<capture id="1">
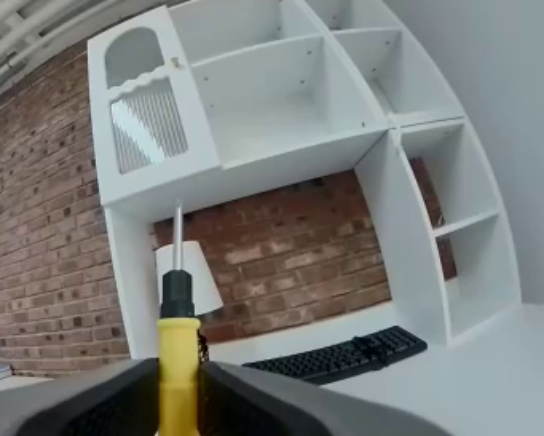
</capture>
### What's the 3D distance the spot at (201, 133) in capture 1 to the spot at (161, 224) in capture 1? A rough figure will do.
approx 41 centimeters

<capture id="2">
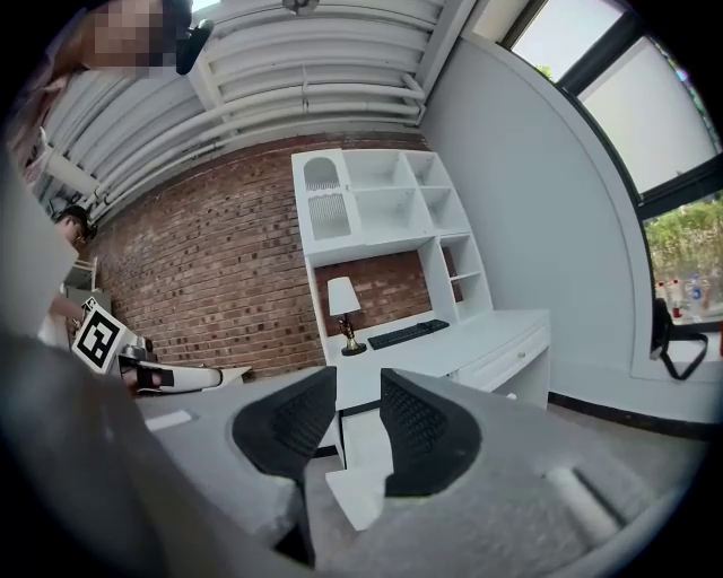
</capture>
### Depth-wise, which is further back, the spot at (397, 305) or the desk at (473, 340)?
Looks like the spot at (397, 305).

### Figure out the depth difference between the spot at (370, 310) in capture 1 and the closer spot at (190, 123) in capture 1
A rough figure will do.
19 centimeters.

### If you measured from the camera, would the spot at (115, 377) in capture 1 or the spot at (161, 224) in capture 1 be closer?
Should be the spot at (115, 377) in capture 1.

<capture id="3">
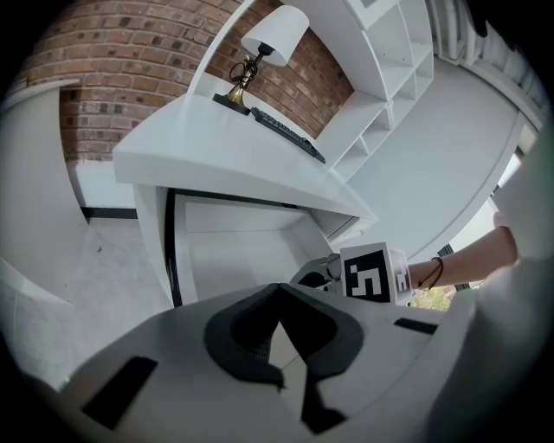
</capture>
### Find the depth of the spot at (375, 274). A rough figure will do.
Depth: 11 centimeters.

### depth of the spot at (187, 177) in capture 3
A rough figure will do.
About 5 centimeters from the camera.

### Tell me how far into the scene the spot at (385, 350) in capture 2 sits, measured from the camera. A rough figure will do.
75 centimeters, roughly.

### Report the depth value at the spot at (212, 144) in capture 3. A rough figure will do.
It's 7 centimeters away.

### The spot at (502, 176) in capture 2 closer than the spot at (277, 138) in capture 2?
yes

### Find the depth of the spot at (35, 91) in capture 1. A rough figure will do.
That's 87 centimeters.

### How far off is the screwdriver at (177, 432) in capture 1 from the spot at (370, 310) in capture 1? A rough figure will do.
Just about 74 centimeters.

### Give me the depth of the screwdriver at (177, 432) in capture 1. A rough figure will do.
I'd estimate 8 centimeters.

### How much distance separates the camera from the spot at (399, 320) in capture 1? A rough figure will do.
Its depth is about 67 centimeters.

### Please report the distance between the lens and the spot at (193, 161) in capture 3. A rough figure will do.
The camera is 5 centimeters from the spot at (193, 161) in capture 3.

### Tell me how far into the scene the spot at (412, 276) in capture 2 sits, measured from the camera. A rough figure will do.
115 centimeters from the camera.

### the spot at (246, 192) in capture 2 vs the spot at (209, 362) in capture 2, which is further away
I think the spot at (246, 192) in capture 2.

